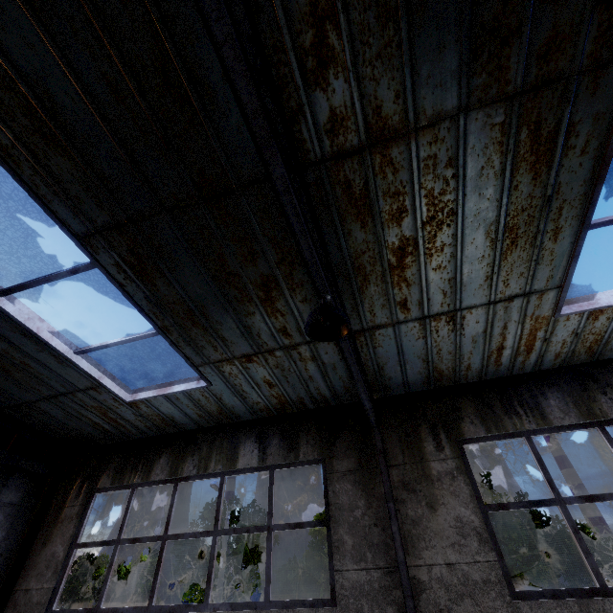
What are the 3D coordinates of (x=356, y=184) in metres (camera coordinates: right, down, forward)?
(0.56, -1.36, 3.42)

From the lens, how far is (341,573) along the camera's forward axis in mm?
4797

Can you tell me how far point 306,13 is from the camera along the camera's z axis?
249 centimetres

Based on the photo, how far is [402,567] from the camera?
4.44 metres

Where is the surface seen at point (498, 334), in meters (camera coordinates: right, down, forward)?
(3.21, 0.47, 5.12)

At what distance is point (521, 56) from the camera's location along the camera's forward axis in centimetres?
268

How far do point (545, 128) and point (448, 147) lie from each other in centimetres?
93

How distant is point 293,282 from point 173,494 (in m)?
5.47

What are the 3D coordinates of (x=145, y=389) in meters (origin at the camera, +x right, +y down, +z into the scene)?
(-3.37, 1.73, 6.39)

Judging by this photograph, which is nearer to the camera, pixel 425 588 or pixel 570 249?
pixel 570 249

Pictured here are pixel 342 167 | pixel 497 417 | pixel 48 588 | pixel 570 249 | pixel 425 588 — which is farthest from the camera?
pixel 48 588

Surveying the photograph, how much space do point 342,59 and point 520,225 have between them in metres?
2.82

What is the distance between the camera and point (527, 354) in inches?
216

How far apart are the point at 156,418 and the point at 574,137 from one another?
833 centimetres

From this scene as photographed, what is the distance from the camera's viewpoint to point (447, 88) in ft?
9.30

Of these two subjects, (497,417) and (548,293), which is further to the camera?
(497,417)

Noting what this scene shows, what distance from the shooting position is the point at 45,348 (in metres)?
5.26

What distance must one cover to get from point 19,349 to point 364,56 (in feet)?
22.0

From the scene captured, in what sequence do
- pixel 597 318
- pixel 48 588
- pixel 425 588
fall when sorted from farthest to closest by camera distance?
1. pixel 48 588
2. pixel 597 318
3. pixel 425 588

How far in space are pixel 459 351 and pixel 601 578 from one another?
10.9ft

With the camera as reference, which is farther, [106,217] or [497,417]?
[497,417]

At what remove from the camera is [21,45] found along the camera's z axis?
2.61 meters

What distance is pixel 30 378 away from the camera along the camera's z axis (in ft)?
19.2
